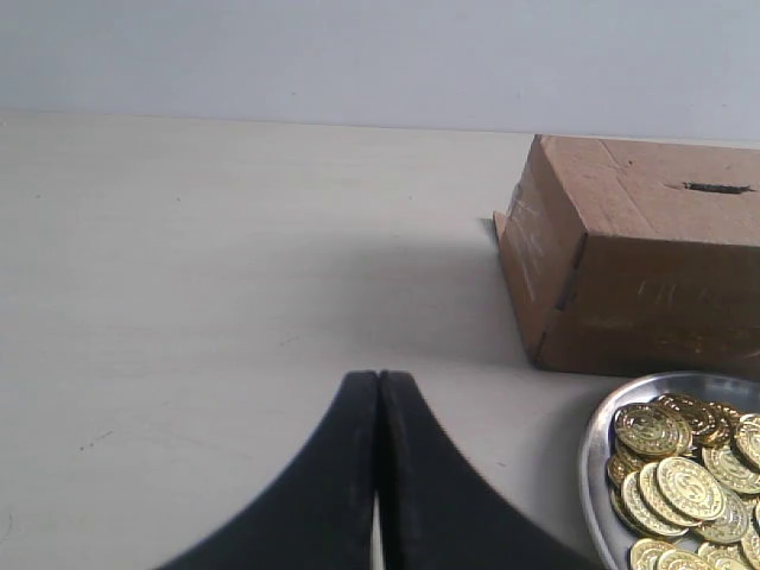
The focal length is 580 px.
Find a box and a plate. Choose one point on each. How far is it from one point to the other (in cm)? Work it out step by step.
Box: pixel (629, 240), depth ~ 31.2 cm
Plate: pixel (613, 539), depth ~ 27.7 cm
Gap in the image plane ~ 14.3 cm
Depth gap = 31.2 - 27.7 = 3.5 cm
Straight-line distance = sqrt(gap in the image plane**2 + depth gap**2) = sqrt(14.3**2 + 3.5**2) = 14.7 cm
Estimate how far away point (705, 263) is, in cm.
32.0
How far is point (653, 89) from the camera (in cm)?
67.4
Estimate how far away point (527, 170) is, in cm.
42.3
